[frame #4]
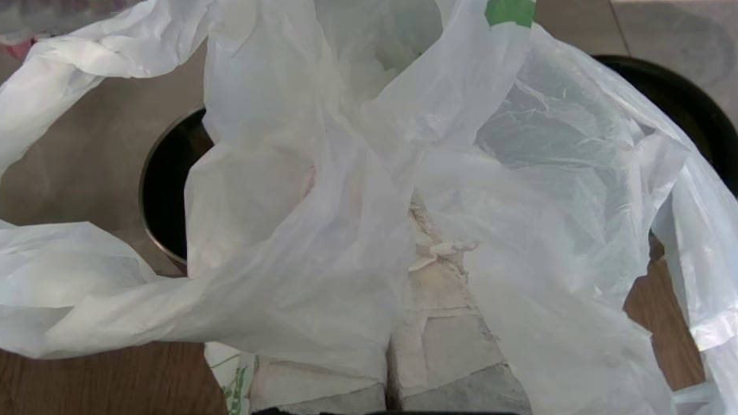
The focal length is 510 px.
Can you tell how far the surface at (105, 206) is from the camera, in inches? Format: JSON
{"estimate_in": 30.9}
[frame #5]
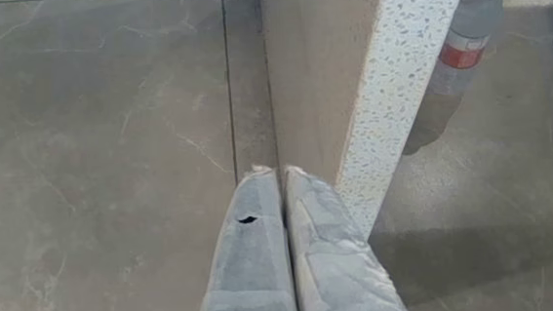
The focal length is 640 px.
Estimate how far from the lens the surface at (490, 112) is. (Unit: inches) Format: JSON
{"estimate_in": 38.2}
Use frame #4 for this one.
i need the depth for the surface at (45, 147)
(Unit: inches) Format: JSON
{"estimate_in": 32.3}
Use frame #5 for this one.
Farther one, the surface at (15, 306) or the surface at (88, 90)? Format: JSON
{"estimate": "surface at (88, 90)"}
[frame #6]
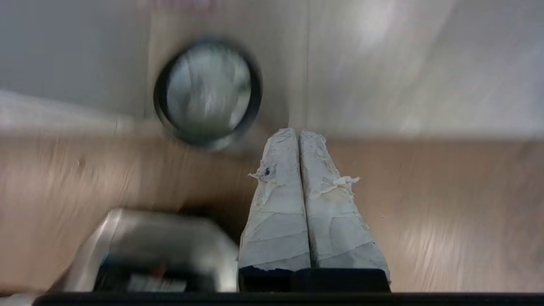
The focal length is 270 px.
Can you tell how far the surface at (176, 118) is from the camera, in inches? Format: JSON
{"estimate_in": 21.1}
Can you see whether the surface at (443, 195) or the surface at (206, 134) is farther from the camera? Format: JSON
{"estimate": "surface at (443, 195)"}
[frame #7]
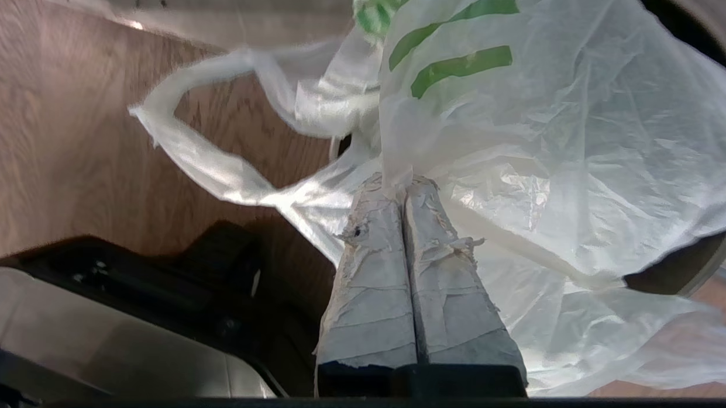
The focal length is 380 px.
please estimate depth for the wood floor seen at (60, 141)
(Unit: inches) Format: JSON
{"estimate_in": 23.6}
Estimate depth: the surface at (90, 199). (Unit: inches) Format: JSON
{"estimate_in": 25.5}
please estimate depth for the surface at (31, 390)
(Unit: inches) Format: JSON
{"estimate_in": 14.5}
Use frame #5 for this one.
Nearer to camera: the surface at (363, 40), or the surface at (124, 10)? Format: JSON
{"estimate": "surface at (363, 40)"}
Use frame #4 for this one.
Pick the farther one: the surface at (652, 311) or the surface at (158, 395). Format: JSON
{"estimate": "surface at (652, 311)"}
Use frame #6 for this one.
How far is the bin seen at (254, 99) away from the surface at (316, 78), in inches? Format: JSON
{"estimate_in": 14.8}
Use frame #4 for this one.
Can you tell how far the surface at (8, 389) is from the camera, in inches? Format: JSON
{"estimate_in": 26.0}
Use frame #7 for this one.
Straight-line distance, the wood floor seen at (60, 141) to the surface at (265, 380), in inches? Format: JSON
{"estimate_in": 21.5}
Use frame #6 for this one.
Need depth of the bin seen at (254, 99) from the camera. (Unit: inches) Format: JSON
{"estimate_in": 19.7}
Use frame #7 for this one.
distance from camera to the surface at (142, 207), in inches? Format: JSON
{"estimate_in": 25.1}
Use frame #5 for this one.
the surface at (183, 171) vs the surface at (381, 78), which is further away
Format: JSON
{"estimate": "surface at (183, 171)"}
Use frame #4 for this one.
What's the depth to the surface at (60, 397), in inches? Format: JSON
{"estimate_in": 26.0}
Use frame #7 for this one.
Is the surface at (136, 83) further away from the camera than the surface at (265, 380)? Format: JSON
{"estimate": true}
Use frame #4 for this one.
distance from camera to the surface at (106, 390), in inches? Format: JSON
{"estimate_in": 26.3}
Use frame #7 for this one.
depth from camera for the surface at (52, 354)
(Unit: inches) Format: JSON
{"estimate_in": 13.9}
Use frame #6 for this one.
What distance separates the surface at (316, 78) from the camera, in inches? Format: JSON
{"estimate_in": 32.1}
